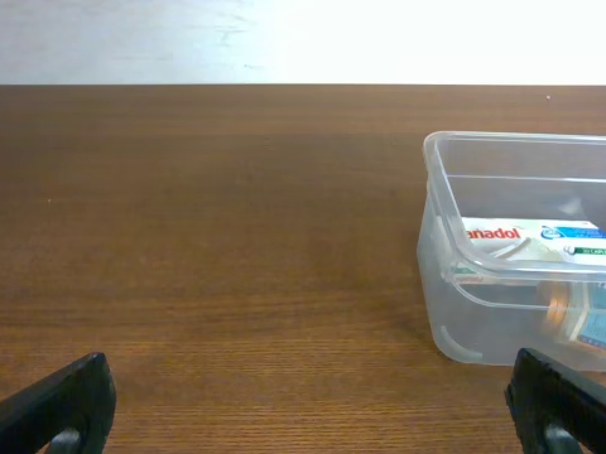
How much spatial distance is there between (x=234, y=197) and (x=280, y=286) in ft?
0.391

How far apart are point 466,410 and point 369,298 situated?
96 mm

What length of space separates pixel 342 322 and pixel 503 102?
0.432 meters

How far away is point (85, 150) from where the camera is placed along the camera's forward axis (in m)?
0.450

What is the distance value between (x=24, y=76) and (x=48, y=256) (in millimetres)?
405

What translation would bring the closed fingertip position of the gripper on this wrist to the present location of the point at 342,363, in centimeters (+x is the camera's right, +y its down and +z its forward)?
(2.3, 5.3, 16.3)

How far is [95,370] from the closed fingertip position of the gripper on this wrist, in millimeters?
48

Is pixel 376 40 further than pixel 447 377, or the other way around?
pixel 376 40

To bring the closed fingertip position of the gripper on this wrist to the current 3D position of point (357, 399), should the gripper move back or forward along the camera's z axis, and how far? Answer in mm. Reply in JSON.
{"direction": "forward", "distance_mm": 146}

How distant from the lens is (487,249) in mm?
286

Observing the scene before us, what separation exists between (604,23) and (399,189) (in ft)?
1.426

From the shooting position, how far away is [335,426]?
0.229m

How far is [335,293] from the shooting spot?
0.989 feet

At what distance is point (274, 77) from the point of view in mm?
595

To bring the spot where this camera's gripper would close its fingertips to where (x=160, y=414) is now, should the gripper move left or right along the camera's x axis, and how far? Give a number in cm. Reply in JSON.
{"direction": "left", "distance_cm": 8.3}

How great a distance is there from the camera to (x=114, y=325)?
280mm

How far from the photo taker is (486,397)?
24.0cm

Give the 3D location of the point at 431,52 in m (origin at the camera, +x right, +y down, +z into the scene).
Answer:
(0.182, -0.248, 0.574)

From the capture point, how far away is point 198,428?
229 millimetres

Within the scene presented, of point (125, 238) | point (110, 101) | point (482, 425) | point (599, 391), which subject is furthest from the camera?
point (110, 101)

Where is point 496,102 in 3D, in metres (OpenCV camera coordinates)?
(0.264, -0.169, 0.548)

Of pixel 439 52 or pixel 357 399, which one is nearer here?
pixel 357 399

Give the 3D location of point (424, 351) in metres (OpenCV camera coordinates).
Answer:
(0.080, 0.081, 0.265)

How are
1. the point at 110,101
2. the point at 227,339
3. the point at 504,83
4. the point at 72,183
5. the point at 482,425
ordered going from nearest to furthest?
the point at 482,425, the point at 227,339, the point at 72,183, the point at 110,101, the point at 504,83

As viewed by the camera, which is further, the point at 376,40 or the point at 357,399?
the point at 376,40

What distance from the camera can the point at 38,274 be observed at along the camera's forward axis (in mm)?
314

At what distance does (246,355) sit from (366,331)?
81 mm
